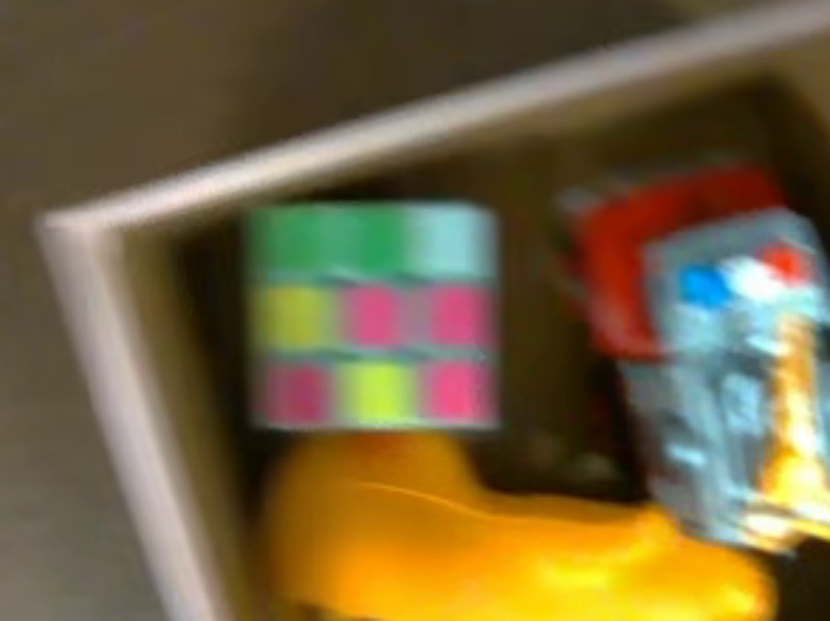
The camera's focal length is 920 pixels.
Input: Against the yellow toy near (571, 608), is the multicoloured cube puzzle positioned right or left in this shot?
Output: left
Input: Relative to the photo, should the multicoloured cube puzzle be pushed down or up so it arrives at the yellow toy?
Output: down
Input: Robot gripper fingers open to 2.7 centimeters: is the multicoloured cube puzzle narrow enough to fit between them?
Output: No
